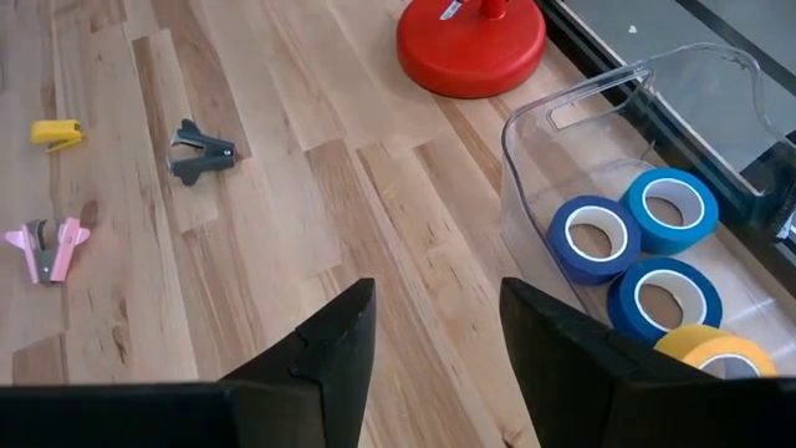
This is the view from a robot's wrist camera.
Q: Would moving the pink staple remover at pixel <47, 260> leftward in the camera view bring it horizontally closer to the yellow roll at pixel <698, 344>?
A: no
Q: After turning the image a quarter turn clockwise, would the yellow roll at pixel <698, 344> sit below or above the pink staple remover at pixel <47, 260>?
A: below
Q: In a depth map coloured red for near and blue for far, would the yellow roll at pixel <698, 344> be bluer than the pink staple remover at pixel <47, 260>?
A: no
